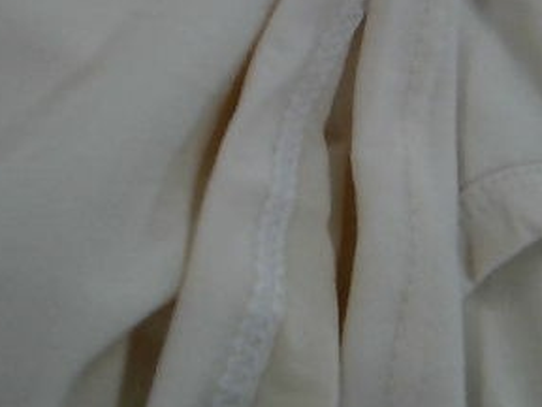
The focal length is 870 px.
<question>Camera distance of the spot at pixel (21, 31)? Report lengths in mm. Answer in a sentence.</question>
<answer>The estimated depth of the spot at pixel (21, 31) from the camera is 166 mm.</answer>
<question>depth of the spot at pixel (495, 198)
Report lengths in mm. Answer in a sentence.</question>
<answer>The spot at pixel (495, 198) is at a depth of 194 mm.</answer>
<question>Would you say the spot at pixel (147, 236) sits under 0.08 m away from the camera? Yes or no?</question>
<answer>No.</answer>
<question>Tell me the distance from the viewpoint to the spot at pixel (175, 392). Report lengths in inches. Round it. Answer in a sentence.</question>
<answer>The distance from the camera to the spot at pixel (175, 392) is 6 in.</answer>
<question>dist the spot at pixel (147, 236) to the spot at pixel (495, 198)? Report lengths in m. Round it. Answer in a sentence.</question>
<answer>The spot at pixel (147, 236) and the spot at pixel (495, 198) sit about 0.08 m from each other.</answer>
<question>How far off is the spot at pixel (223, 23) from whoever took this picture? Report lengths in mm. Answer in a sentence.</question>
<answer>From the viewpoint of this photo, the spot at pixel (223, 23) is 176 mm away.</answer>
